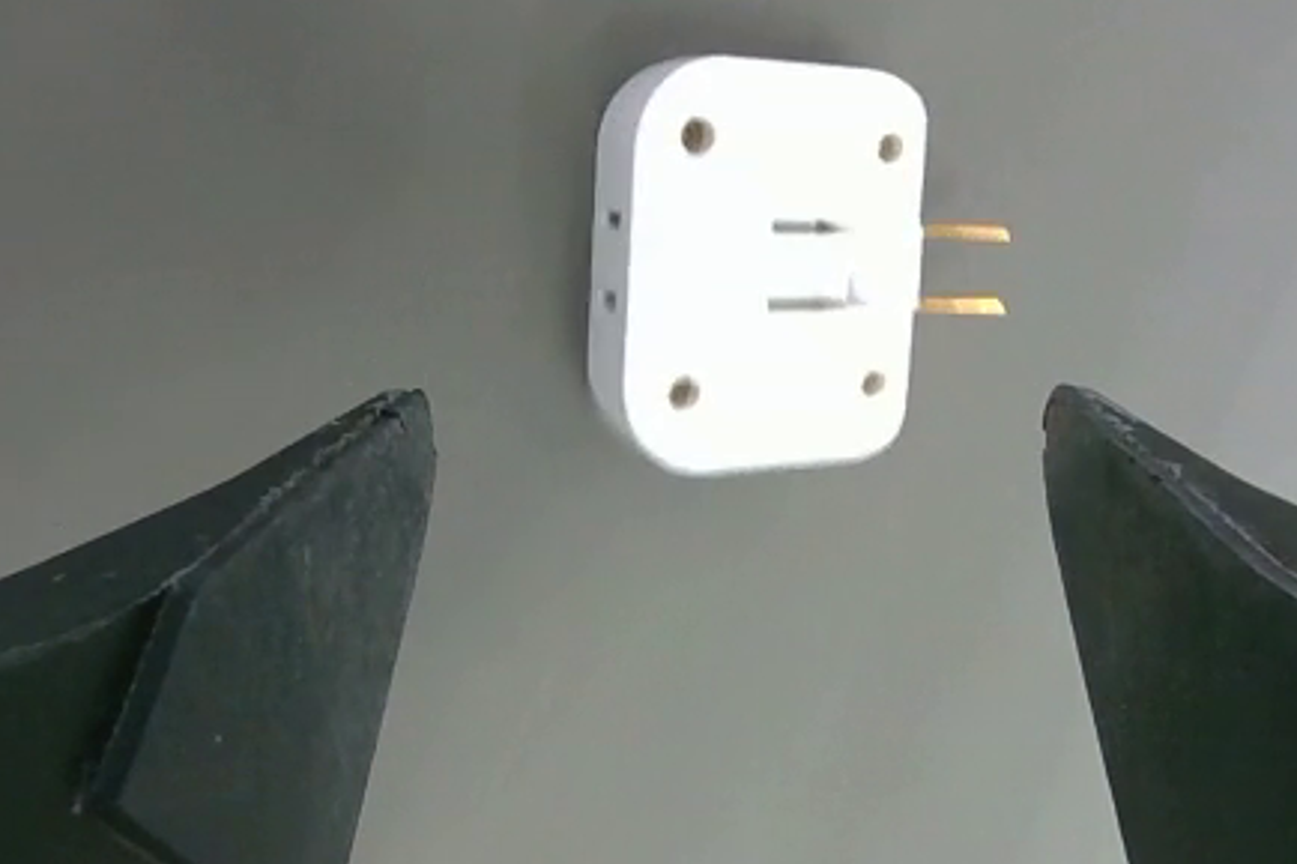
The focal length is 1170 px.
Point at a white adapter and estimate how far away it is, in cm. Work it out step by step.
Position in the image: (760, 183)
Edges: (748, 470), (764, 61)
Apparent size = sqrt((764 - 748)^2 + (470 - 61)^2) = 409 px
Real size ≈ 6.5 cm
Depth = focal length * real size / apparent size = 1170 * 6.5 / 409 = 18.6 cm
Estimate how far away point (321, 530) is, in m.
0.11
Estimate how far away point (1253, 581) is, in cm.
8.8
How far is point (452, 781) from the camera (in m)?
0.19
